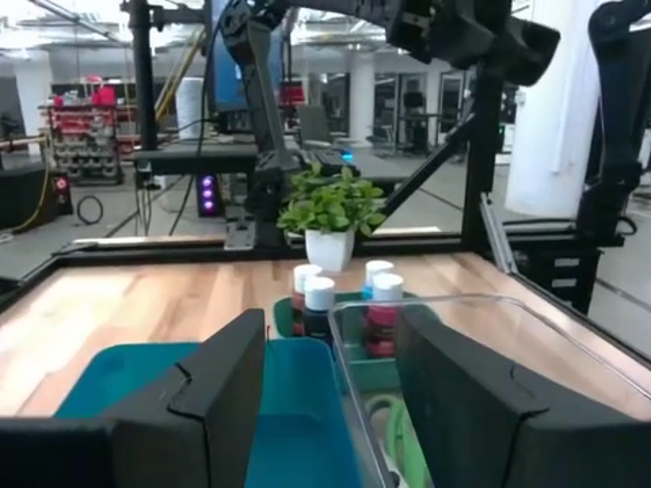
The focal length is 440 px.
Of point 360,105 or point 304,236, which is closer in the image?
point 304,236

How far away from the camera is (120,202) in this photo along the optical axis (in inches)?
197.78

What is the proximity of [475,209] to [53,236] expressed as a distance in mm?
4283

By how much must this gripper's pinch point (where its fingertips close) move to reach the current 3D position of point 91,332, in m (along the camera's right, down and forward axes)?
(-0.283, 0.087, 0.396)

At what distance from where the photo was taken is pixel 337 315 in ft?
1.169

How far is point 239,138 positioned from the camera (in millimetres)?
1383

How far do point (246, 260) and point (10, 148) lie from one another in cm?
499.4

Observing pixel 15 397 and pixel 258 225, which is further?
pixel 258 225

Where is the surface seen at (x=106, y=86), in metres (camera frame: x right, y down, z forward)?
(-2.452, -1.769, 4.731)

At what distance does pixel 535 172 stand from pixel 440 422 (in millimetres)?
3743

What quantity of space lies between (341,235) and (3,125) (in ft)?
17.177

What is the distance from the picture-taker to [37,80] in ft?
15.048

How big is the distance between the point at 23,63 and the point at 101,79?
0.803 meters

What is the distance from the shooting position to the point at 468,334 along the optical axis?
517 mm

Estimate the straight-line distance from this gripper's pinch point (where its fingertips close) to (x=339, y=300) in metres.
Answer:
0.369

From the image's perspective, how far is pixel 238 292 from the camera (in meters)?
0.634

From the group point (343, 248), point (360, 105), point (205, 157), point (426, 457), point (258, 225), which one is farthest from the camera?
point (360, 105)

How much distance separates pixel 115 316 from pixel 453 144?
0.590 metres

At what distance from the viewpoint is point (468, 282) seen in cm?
67.3

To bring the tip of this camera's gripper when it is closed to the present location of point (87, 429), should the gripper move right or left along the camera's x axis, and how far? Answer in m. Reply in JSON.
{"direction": "left", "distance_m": 0.020}

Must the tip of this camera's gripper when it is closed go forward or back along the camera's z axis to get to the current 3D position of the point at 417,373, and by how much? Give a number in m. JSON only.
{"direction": "back", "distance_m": 0.017}

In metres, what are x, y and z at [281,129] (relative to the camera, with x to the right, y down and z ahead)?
(-0.074, -0.188, 0.720)

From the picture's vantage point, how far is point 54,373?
0.421 meters

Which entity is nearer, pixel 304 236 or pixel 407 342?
pixel 407 342

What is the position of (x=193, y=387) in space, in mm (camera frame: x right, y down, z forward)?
(-20, 22, 65)

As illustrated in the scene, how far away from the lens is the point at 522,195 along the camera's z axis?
353.6 cm

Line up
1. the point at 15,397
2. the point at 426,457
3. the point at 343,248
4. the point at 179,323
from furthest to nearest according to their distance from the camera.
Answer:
the point at 343,248 > the point at 179,323 > the point at 15,397 > the point at 426,457
